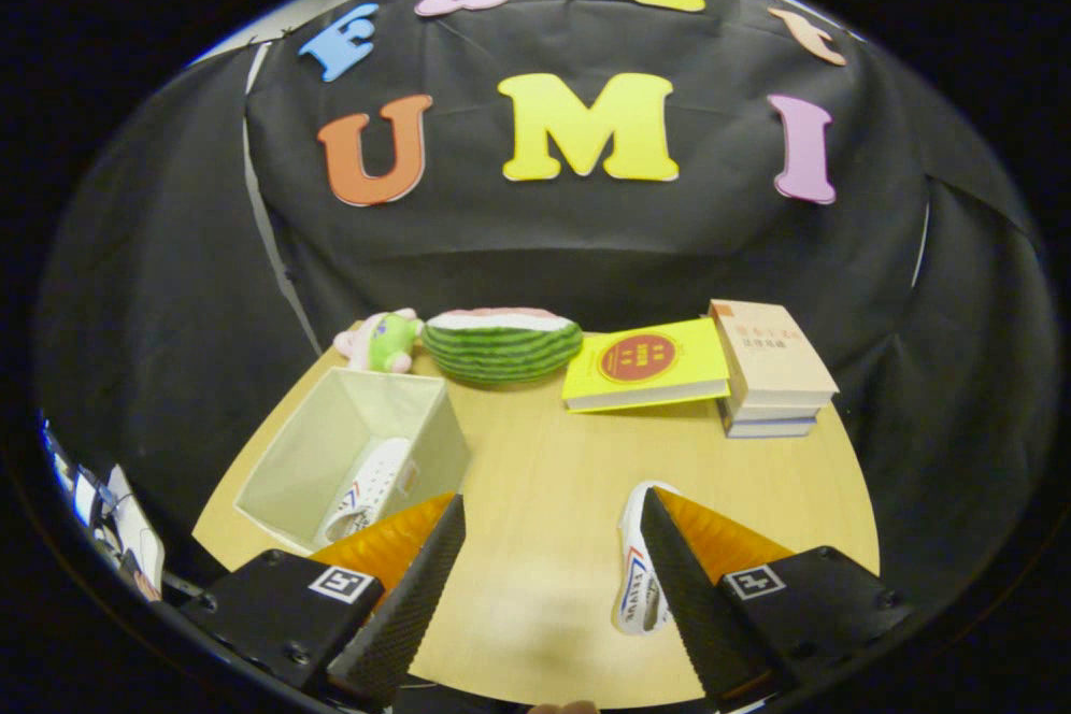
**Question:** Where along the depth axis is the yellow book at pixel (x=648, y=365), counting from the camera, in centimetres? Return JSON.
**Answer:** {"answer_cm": 54.4}

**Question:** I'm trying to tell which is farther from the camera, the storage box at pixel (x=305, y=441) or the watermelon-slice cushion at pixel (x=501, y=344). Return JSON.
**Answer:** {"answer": "watermelon-slice cushion"}

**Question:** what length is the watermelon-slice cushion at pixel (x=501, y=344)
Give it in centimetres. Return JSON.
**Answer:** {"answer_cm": 27.7}

